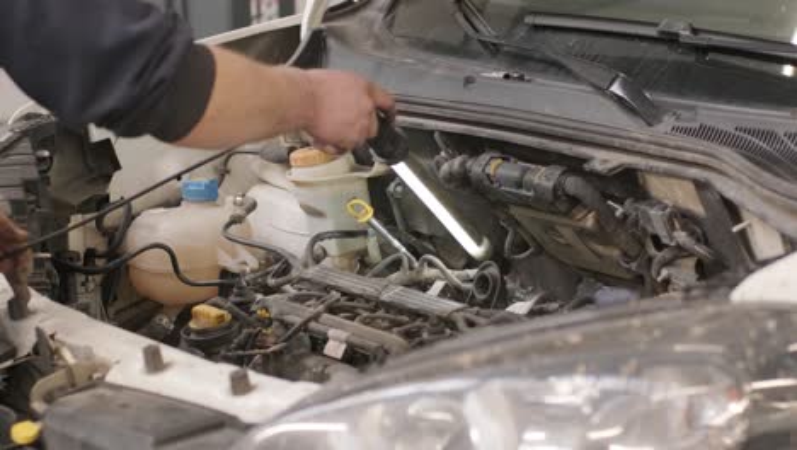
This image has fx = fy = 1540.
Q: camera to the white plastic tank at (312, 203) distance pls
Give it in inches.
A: 78.4 in
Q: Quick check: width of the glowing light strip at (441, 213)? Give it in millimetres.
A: 17 mm
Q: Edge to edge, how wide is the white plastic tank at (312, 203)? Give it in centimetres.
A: 15.7 cm
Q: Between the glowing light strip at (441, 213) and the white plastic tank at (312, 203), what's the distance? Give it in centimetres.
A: 17.4 cm
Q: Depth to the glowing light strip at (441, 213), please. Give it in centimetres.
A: 194.0 cm
